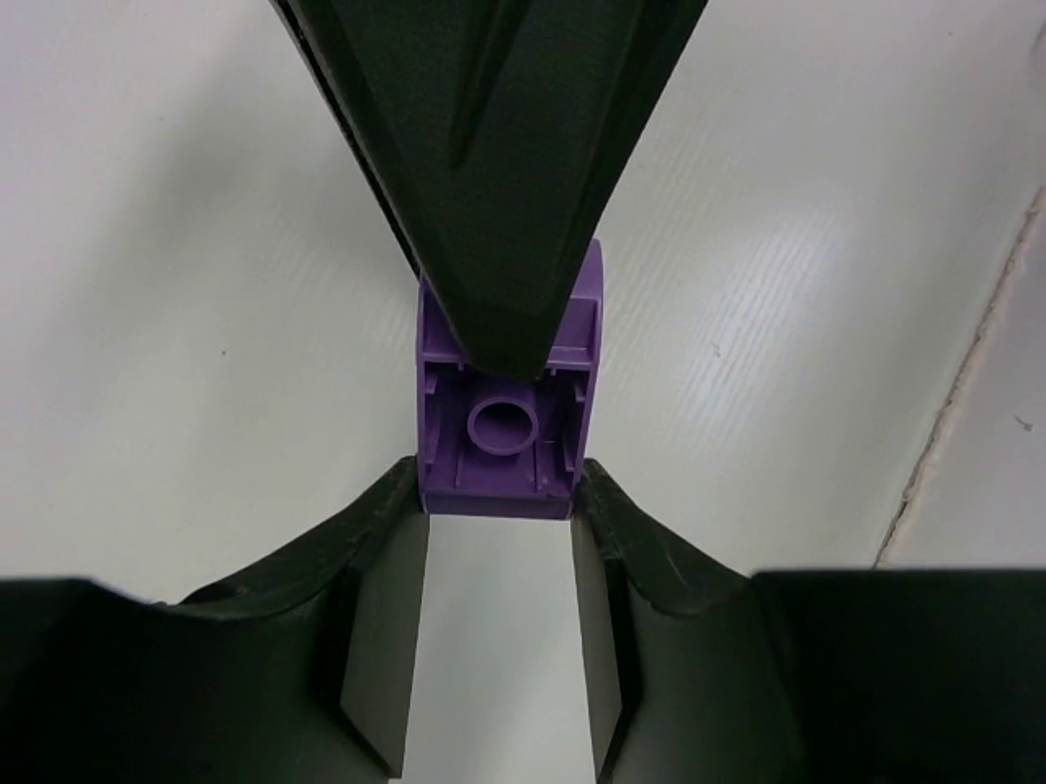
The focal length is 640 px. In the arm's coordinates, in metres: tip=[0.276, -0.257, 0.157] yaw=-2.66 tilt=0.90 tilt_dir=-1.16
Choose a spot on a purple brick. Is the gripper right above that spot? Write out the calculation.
Purple brick: at (499, 440)
Where the gripper would land: (500, 472)
Error right in the image: about -0.001 m
Error up in the image: about 0.009 m
Image right, in the arm's axes = (cos(yaw), sin(yaw)) = (cos(-2.66), sin(-2.66)) = (-0.886, -0.463)
Image up, in the arm's axes = (-sin(yaw), cos(yaw)) = (0.463, -0.886)
Move = error right * image right + error up * image up = -0.001 * (-0.886, -0.463) + 0.009 * (0.463, -0.886) = (0.005, -0.008) m
New position = tip + move = (0.276, -0.257) + (0.005, -0.008) = (0.281, -0.265) m
Length of the move = sqrt(0.005^2 + (-0.008)^2) = 0.009 m
Lined up (within 0.02 m)? 0.009 < 0.02, so yes
